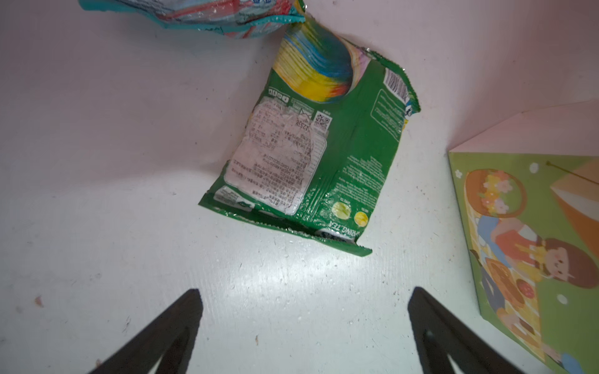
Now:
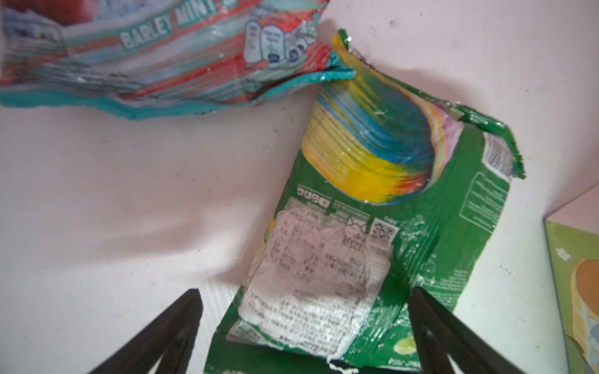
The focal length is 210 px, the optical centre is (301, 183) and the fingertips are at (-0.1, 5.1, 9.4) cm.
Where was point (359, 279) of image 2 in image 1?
[306, 150]
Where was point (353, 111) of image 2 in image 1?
[304, 42]
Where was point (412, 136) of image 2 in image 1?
[339, 60]
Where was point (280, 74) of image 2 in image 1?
[260, 11]
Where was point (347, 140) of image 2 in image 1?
[301, 60]
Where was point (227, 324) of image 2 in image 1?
[215, 188]
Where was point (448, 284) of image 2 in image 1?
[366, 165]
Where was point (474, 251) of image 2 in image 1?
[385, 148]
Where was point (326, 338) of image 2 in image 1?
[284, 193]
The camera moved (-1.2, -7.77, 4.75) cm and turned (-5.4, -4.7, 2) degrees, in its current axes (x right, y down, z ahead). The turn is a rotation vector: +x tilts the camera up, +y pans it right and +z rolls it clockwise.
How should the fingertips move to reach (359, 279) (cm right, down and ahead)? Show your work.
In image 1: (306, 150)
Lens distortion: small
Without the rotation = (306, 150) rotated by (5.4, 4.7, -2) degrees = (322, 129)
Parallax in y = 129 - 279 = -150 px
Pixels from centre = 129 - 183 = -54 px
Depth = (focal length × move down - pixels from centre × move ahead) / parallax = (210 × (-7.77) - (-54) × 4.75) / (-150) = (-1631.7 - (-256.5)) / (-150) = -1375.2 / (-150) = 9.2 cm
Right of the camera ≈ 2.5 cm
Down from the camera ≈ 3.9 cm
Offset = (right, down, depth) - fingertips = (2.5, 3.9, 9.2) - (-0.1, 5.1, 9.4) = (2.6, -1.2, -0.2) cm
Would closing now pinch that exact spot? maybe
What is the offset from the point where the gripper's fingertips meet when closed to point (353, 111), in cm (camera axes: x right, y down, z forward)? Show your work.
In image 1: (304, 42)
Lens distortion: small, but non-square pixels can throw off triangulation
Depth by eye ≈ 9.0 cm
Right of the camera ≈ 2.2 cm
Down from the camera ≈ -2.9 cm
Offset = (right, down, depth) - fingertips = (2.2, -2.9, 9.0) - (-0.1, 5.1, 9.4) = (2.3, -8.0, -0.4) cm
Would closing now pinch that exact spot? no
